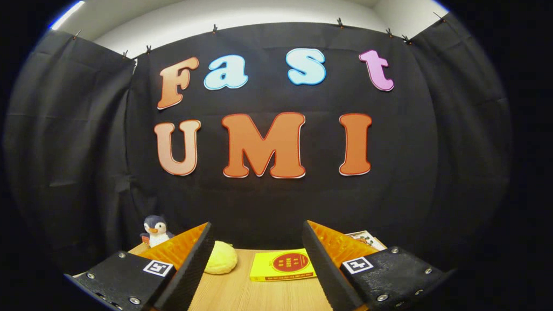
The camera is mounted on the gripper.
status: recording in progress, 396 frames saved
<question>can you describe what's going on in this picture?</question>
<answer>a wide fisheye view shows a gripper with two open fingers over a light wooden table. on the table there's a penguin toy, a rounded yellow item and a flat yellow item with a red design. behind it hangs a dark curtain with big colourful letters spelling "fast umi".</answer>
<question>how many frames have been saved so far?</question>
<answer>396 frames have been saved so far.</answer>
<question>Checking: how far is the point at (x=199, y=216) from my camera right now? (in inches) Return JSON.</question>
<answer>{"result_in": 31.0}</answer>
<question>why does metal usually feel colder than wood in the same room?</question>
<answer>metal conducts heat away from your skin faster than wood does.</answer>
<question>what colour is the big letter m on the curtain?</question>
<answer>the letter m is orange.</answer>
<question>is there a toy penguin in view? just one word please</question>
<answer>yes</answer>
